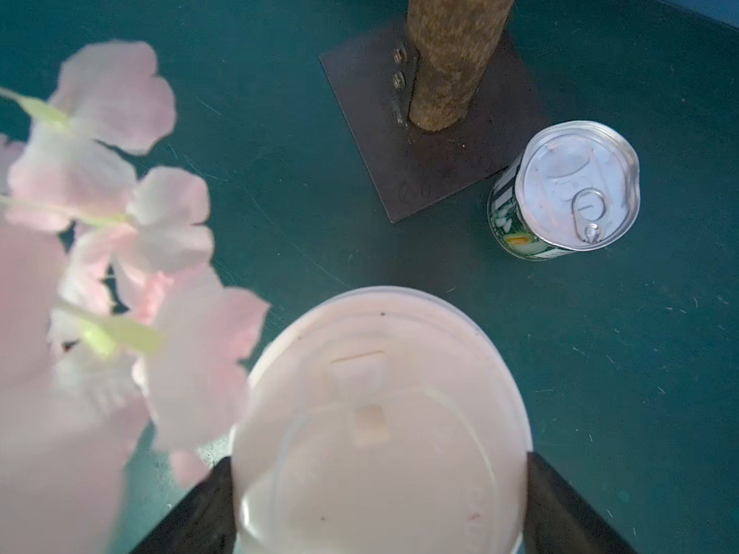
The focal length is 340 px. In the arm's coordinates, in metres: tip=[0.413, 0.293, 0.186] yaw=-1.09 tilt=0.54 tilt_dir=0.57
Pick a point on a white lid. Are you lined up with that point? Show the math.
White lid: at (379, 448)
Where the gripper would land: (371, 489)
Gap right in the image: about 0.003 m
Gap up in the image: about 0.014 m
Image right, in the arm's axes = (cos(yaw), sin(yaw)) = (cos(-1.09), sin(-1.09)) = (0.462, -0.887)
Image up, in the arm's axes = (-sin(yaw), cos(yaw)) = (0.887, 0.462)
Move = gap right * image right + gap up * image up = 0.003 * (0.462, -0.887) + 0.014 * (0.887, 0.462) = (0.014, 0.004) m
Goal = tip + move = (0.413, 0.293) + (0.014, 0.004) = (0.427, 0.297) m
Distance to move = sqrt(0.014^2 + 0.004^2) = 0.015 m
Lined up (within 0.02 m)? 0.015 < 0.02, so yes
